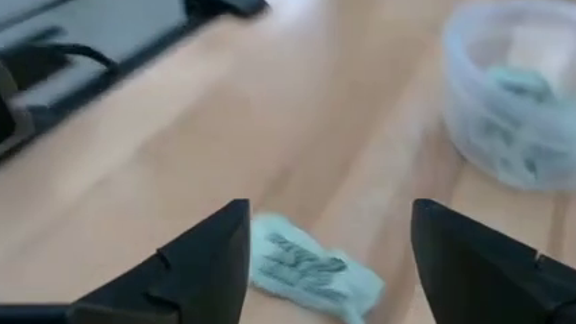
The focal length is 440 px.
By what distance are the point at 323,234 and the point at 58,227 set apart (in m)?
0.107

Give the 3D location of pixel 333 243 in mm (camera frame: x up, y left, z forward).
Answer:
(-33, -18, 178)

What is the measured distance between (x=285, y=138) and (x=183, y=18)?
5.47 inches

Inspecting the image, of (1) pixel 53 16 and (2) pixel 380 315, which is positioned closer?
(2) pixel 380 315

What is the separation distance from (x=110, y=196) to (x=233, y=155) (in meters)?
0.057

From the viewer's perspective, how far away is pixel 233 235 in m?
0.085

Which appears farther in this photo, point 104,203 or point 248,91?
point 248,91

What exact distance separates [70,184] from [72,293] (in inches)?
2.13

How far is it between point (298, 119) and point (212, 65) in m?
0.070

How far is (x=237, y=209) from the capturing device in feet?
0.320

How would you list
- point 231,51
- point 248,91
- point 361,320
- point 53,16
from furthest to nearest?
point 53,16, point 231,51, point 248,91, point 361,320

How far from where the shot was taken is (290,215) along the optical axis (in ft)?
0.611

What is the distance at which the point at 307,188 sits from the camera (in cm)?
19.7

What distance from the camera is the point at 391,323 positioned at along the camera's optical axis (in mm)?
156

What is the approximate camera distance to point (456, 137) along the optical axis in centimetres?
21.3

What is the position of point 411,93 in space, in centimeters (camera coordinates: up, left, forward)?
(4.0, -7.1, 25.0)

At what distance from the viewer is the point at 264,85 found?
9.83 inches

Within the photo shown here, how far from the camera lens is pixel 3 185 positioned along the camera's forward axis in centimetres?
18.9

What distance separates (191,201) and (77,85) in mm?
100

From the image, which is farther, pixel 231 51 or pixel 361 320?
pixel 231 51

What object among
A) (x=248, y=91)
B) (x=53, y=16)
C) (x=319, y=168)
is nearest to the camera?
(x=319, y=168)

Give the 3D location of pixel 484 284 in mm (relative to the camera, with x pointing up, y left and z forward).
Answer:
(-21, -33, 74)

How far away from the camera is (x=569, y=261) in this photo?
0.581 feet
